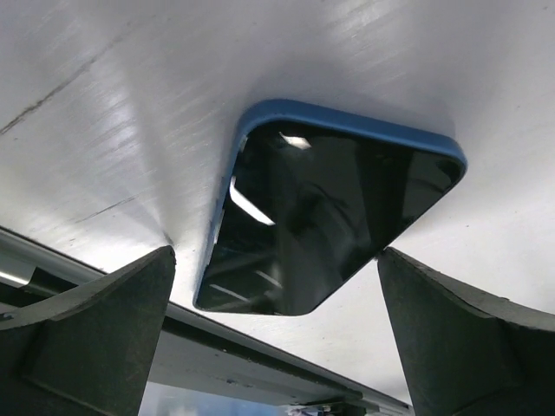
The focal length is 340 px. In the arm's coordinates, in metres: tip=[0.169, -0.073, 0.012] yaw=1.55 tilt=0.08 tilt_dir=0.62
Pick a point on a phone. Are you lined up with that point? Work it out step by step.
Phone: pixel (324, 184)
Spot straight below the gripper: (275, 252)
Error right in the picture: about 0.017 m
Error up in the picture: about 0.047 m
Picture right, in the arm's axes = (cos(yaw), sin(yaw)) = (cos(1.55), sin(1.55)) = (0.021, 1.000)
Picture up, in the arm's axes = (-sin(yaw), cos(yaw)) = (-1.000, 0.021)
Move = error right * picture right + error up * picture up = 0.017 * (0.021, 1.000) + 0.047 * (-1.000, 0.021) = (-0.047, 0.018) m
Target = tip + move = (0.169, -0.073) + (-0.047, 0.018) = (0.122, -0.055) m
Length of the move = sqrt((-0.047)^2 + 0.018^2) = 0.050 m
Lined up (within 0.02 m)? 0.050 >= 0.02, so no
